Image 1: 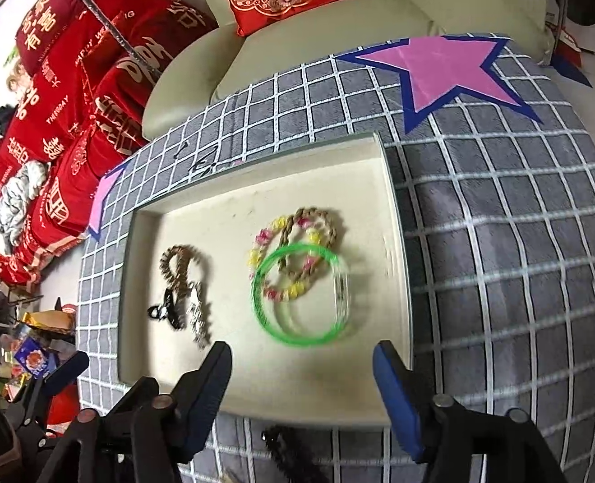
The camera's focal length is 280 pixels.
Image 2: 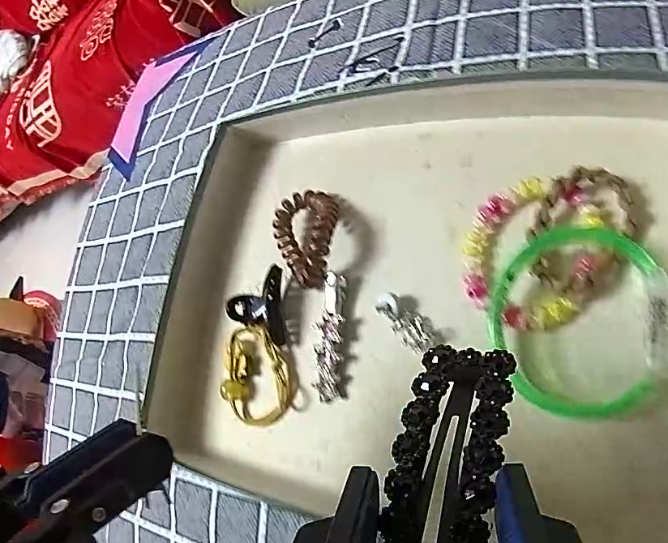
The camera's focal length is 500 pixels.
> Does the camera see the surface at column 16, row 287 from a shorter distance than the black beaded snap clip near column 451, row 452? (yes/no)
No.
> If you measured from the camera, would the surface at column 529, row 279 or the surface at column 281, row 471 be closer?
surface at column 529, row 279
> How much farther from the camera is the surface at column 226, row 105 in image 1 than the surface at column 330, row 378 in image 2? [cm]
11.1
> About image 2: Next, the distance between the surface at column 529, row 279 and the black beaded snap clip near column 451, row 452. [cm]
11.0
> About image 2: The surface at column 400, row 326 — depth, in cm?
23.2
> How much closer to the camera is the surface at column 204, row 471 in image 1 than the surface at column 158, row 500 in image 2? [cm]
9.9
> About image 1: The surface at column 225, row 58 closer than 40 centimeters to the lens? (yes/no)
No.
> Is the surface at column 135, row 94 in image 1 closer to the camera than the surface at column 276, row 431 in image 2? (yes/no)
No.
